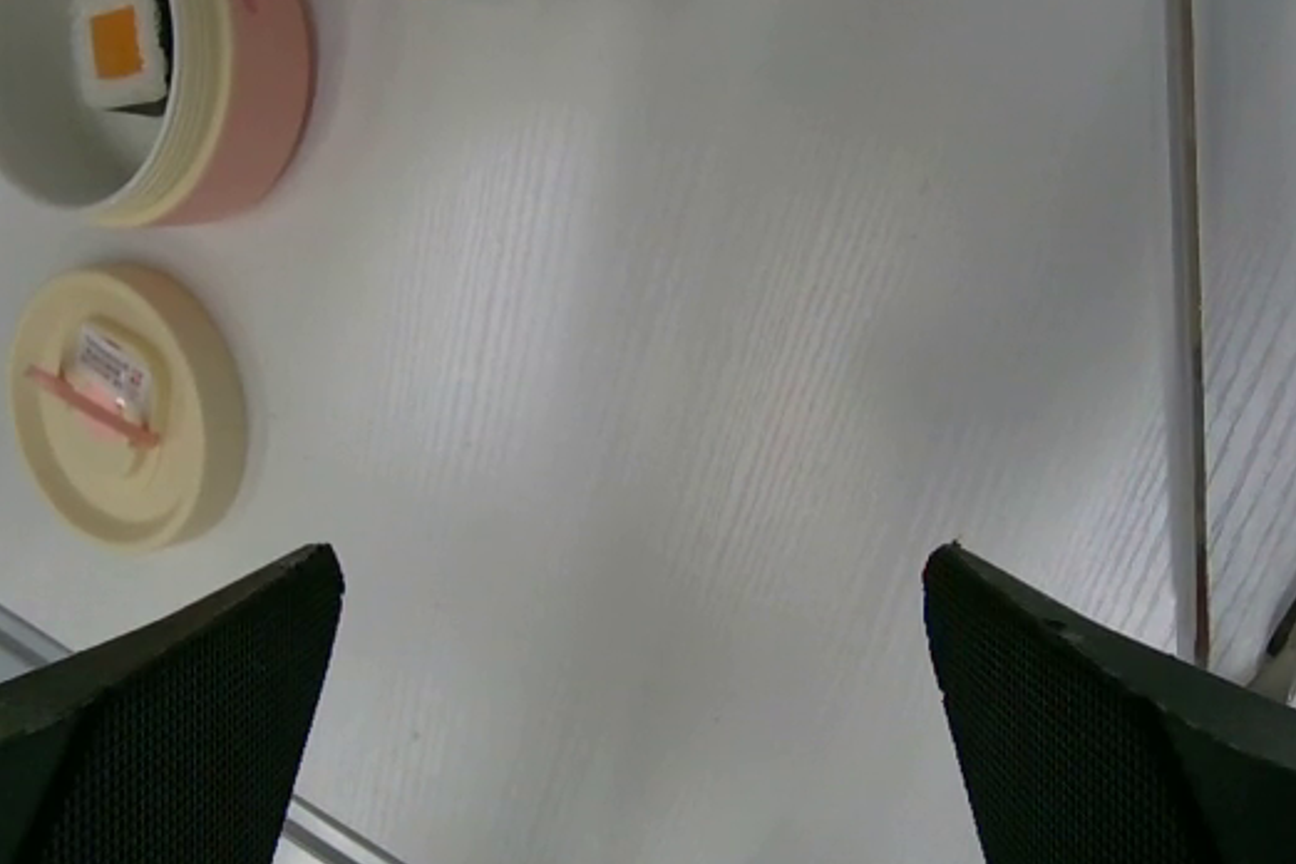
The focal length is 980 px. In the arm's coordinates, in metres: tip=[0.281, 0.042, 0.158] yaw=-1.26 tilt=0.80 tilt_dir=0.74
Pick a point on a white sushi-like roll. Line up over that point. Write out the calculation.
White sushi-like roll: pixel (117, 13)
Going straight down, the gripper lands at: (831, 424)
Gap right in the image ≈ -0.233 m
Gap up in the image ≈ 0.126 m
Image right, in the arm's axes = (cos(yaw), sin(yaw)) = (cos(-1.26), sin(-1.26)) = (0.306, -0.952)
Image up, in the arm's axes = (-sin(yaw), cos(yaw)) = (0.952, 0.306)
Move = gap right * image right + gap up * image up = -0.233 * (0.306, -0.952) + 0.126 * (0.952, 0.306) = (0.049, 0.260) m
Goal = tip + move = (0.281, 0.042) + (0.049, 0.260) = (0.330, 0.302) m
Distance to move = sqrt(0.049^2 + 0.260^2) = 0.265 m
Lined up already (within 0.02 m)? 0.265 >= 0.02, so no
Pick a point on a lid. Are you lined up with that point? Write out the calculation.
Lid: pixel (130, 420)
Going straight down, the gripper lands at: (831, 424)
Gap right in the image ≈ -0.271 m
Gap up in the image ≈ -0.015 m
Image right, in the arm's axes = (cos(yaw), sin(yaw)) = (cos(-1.26), sin(-1.26)) = (0.306, -0.952)
Image up, in the arm's axes = (-sin(yaw), cos(yaw)) = (0.952, 0.306)
Move = gap right * image right + gap up * image up = -0.271 * (0.306, -0.952) + (-0.015) * (0.952, 0.306) = (-0.097, 0.253) m
Goal = tip + move = (0.281, 0.042) + (-0.097, 0.253) = (0.184, 0.295) m
Distance to move = sqrt((-0.097)^2 + 0.253^2) = 0.271 m
Lined up (within 0.02 m)? 0.271 >= 0.02, so no
